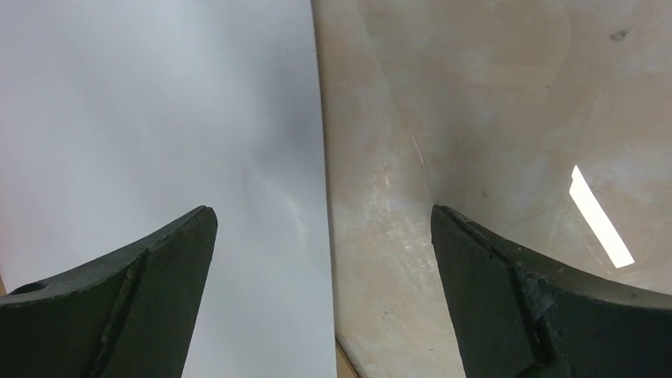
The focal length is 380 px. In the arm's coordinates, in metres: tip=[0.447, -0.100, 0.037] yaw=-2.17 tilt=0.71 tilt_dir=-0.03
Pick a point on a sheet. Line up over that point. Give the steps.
Sheet: at (131, 90)
Going straight down, the gripper lands at: (343, 197)
Gap right in the image ≈ -0.116 m
Gap up in the image ≈ 0.042 m
Image right, in the arm's axes = (cos(yaw), sin(yaw)) = (cos(-2.17), sin(-2.17)) = (-0.564, -0.826)
Image up, in the arm's axes = (-sin(yaw), cos(yaw)) = (0.826, -0.564)
Move = gap right × image right + gap up × image up = -0.116 × (-0.564, -0.826) + 0.042 × (0.826, -0.564) = (0.100, 0.072) m
Goal = tip + move = (0.447, -0.100) + (0.100, 0.072) = (0.547, -0.028) m
Distance to move = √(0.100² + 0.072²) = 0.123 m
Lined up already (within 0.02 m)? 0.123 ≥ 0.02, so no
